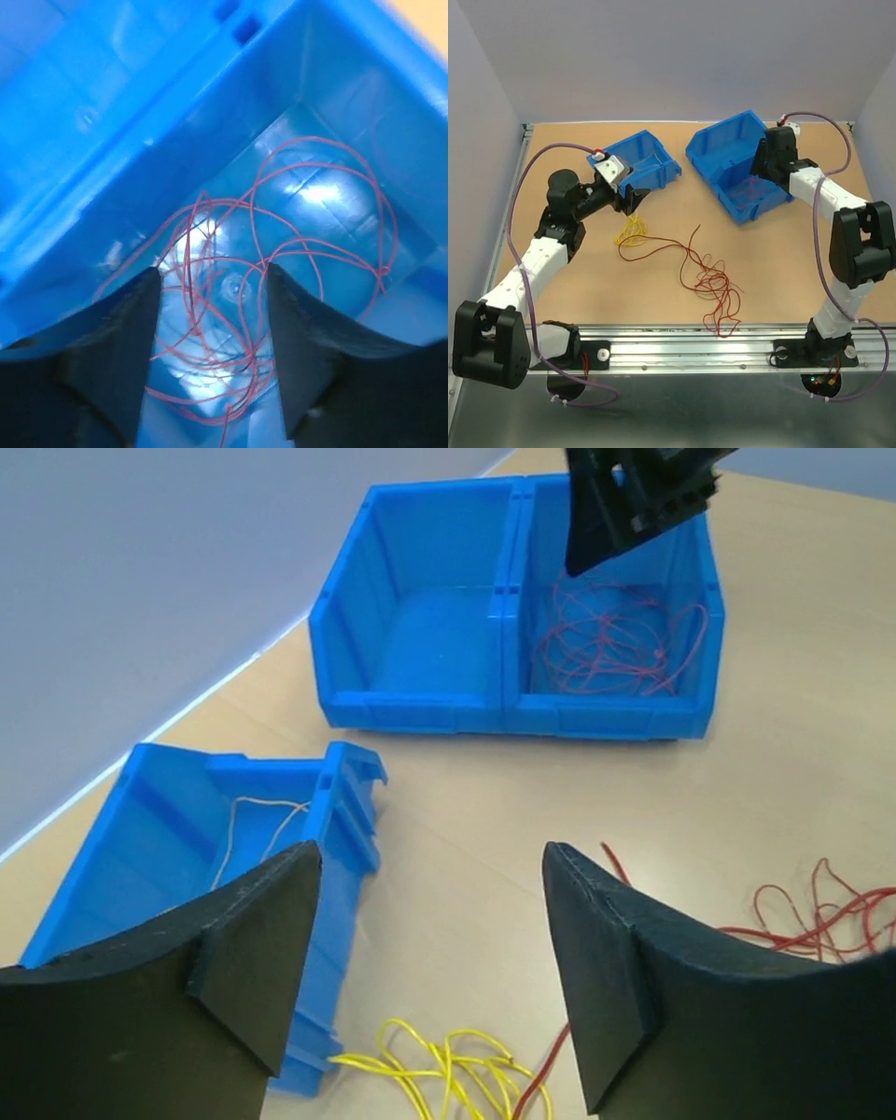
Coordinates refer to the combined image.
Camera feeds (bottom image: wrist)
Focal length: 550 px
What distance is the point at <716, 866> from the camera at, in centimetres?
38.0
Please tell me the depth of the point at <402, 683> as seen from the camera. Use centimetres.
52.3
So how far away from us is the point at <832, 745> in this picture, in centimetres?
42.2
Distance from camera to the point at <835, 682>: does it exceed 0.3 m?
yes
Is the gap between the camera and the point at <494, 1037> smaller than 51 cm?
yes
